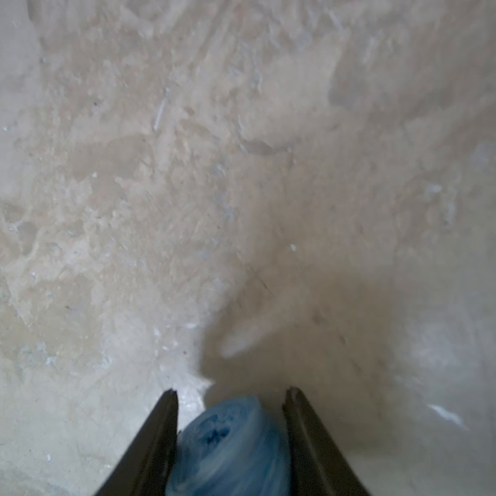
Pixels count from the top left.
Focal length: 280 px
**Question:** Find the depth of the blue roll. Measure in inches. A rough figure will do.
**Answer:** Approx. 3 inches.

